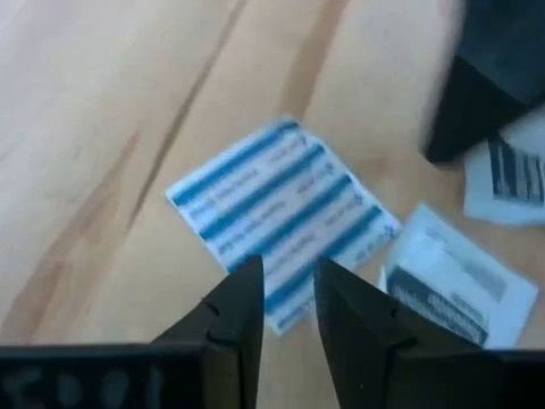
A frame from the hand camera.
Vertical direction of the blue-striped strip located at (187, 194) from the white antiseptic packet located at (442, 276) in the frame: up
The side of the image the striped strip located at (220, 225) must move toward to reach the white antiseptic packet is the right.
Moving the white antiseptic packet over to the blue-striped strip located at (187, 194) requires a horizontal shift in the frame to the left.
